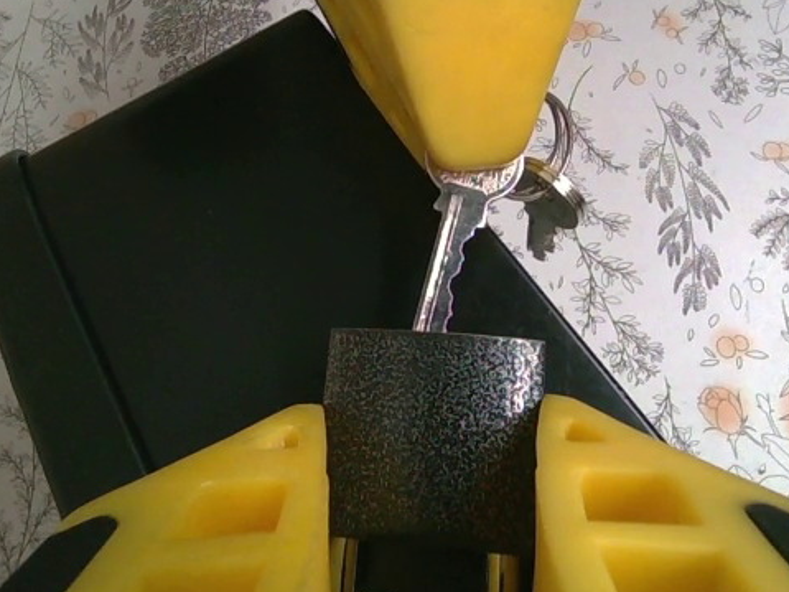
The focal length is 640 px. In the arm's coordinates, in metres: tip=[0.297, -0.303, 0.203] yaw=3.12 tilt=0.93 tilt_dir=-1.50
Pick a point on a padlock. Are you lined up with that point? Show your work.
Padlock: at (437, 442)
Going straight down, the gripper lands at: (429, 438)
Offset right in the image ≈ 0.002 m
Offset up in the image ≈ -0.002 m
Image right, in the arm's axes = (cos(yaw), sin(yaw)) = (cos(3.12), sin(3.12)) = (-1.000, 0.022)
Image up, in the arm's axes = (-sin(yaw), cos(yaw)) = (-0.022, -1.000)
Move = offset right × image right + offset up × image up = 0.002 × (-1.000, 0.022) + (-0.002) × (-0.022, -1.000) = (-0.002, 0.002) m
New position = tip + move = (0.297, -0.303) + (-0.002, 0.002) = (0.295, -0.301) m
Length of the move = √((-0.002)² + 0.002²) = 0.003 m
Lined up (within 0.02 m)? 0.003 < 0.02, so yes
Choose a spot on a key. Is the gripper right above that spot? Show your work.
Key: at (452, 256)
Going straight down, the gripper lands at: (429, 438)
Offset right in the image ≈ 0.004 m
Offset up in the image ≈ 0.028 m
Image right, in the arm's axes = (cos(yaw), sin(yaw)) = (cos(3.12), sin(3.12)) = (-1.000, 0.022)
Image up, in the arm's axes = (-sin(yaw), cos(yaw)) = (-0.022, -1.000)
Move = offset right × image right + offset up × image up = 0.004 × (-1.000, 0.022) + 0.028 × (-0.022, -1.000) = (-0.005, -0.028) m
New position = tip + move = (0.297, -0.303) + (-0.005, -0.028) = (0.292, -0.331) m
Length of the move = √((-0.005)² + (-0.028)²) = 0.028 m
Lined up (within 0.02 m)? 0.028 ≥ 0.02, so no
